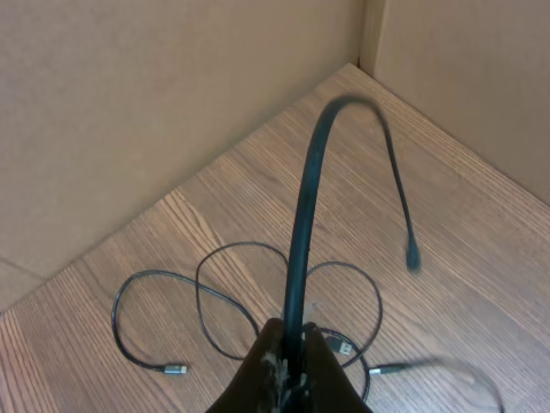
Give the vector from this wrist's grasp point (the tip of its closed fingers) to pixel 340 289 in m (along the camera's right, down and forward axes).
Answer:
(0.084, 0.077, 0.399)

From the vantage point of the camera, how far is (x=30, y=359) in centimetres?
50.6

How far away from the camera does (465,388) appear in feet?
1.385

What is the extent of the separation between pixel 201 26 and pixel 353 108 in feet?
0.962

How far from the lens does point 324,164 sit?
0.585 meters

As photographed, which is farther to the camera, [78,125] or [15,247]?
[15,247]

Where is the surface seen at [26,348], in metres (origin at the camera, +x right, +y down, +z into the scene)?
(-0.331, 0.189, 0.513)

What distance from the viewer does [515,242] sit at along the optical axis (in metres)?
0.491

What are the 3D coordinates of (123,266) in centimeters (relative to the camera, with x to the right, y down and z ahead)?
(-21.8, 8.7, 54.8)

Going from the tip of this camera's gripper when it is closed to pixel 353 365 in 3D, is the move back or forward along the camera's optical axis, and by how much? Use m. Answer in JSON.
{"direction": "forward", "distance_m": 0.355}

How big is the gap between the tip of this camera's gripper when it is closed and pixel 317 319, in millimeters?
404

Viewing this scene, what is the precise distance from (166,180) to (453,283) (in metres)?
0.438

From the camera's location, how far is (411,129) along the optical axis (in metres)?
0.594

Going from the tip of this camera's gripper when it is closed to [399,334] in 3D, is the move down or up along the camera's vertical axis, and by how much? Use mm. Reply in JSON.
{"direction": "down", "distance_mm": 127}

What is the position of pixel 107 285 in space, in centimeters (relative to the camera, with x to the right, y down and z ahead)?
(-23.6, 11.1, 53.9)

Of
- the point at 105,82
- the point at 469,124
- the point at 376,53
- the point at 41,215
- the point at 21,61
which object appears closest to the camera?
the point at 21,61

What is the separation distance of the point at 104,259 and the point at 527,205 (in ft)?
2.028

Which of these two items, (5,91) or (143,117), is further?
(143,117)

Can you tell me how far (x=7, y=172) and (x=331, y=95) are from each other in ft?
1.562

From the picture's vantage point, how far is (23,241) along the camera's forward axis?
0.481m

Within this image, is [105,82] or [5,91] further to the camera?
[105,82]

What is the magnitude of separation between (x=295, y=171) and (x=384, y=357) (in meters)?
0.294

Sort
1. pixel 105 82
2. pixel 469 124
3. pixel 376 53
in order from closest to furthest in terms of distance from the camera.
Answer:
1. pixel 105 82
2. pixel 469 124
3. pixel 376 53

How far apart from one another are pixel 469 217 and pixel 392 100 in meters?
0.239

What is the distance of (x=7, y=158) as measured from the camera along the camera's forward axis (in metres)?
0.399

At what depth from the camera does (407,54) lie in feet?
1.822

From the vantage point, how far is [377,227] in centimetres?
52.6
